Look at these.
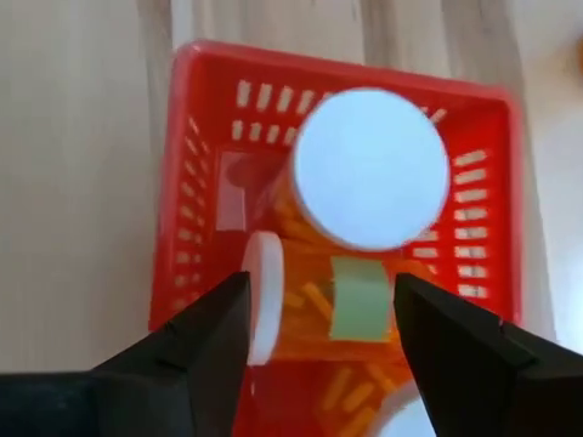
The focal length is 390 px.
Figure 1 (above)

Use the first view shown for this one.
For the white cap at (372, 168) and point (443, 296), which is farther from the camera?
The white cap at (372, 168)
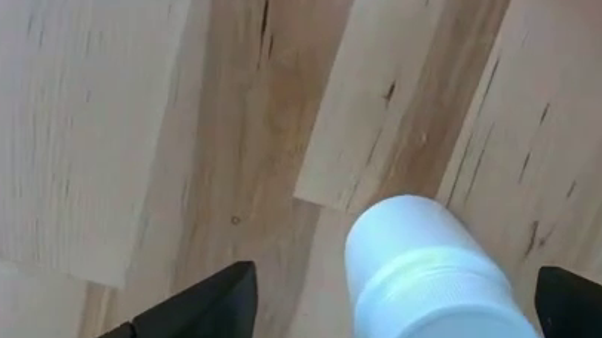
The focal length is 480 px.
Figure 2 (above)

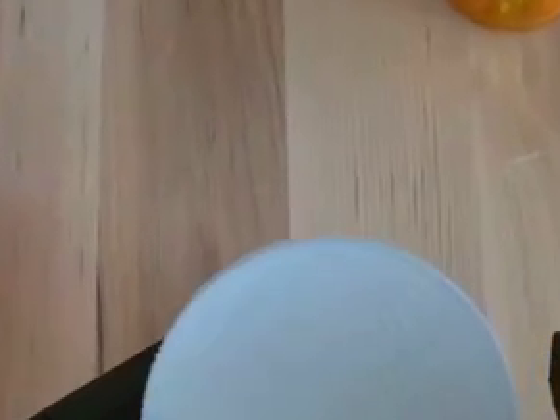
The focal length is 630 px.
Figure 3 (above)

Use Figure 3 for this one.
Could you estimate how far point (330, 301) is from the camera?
Around 7.4 cm
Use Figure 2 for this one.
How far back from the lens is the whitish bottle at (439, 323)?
Around 8.5 cm
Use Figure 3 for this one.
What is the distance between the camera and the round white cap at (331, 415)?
Around 7.1 cm
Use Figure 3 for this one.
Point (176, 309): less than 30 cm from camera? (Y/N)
Y
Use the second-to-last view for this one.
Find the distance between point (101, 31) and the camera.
Around 14.8 cm
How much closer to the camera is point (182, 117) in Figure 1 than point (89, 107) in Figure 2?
4.1 cm
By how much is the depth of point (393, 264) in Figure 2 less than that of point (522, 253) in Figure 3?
3.5 cm
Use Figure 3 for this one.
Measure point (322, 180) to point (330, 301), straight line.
Around 7.4 cm
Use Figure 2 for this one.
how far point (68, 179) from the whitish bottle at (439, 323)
Around 12.2 cm
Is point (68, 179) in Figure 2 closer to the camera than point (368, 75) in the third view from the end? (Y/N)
N
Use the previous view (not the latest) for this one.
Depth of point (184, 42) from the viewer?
Around 14.7 cm
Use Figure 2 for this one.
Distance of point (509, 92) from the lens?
Around 14.4 cm
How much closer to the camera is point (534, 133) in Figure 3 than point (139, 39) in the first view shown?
2.2 cm
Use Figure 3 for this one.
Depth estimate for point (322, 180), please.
Around 14.6 cm
